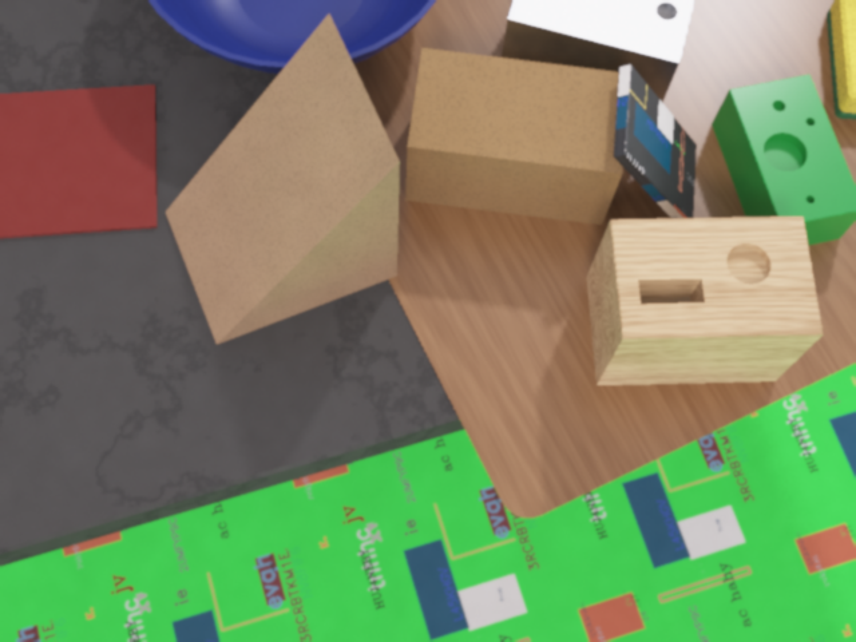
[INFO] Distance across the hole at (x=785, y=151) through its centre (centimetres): 2 centimeters
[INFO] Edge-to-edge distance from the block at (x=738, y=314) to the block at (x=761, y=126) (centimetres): 1 centimeter
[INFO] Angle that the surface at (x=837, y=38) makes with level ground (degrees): 89 degrees
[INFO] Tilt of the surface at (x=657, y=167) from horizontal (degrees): 53 degrees
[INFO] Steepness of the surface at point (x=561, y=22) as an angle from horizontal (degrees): 0 degrees
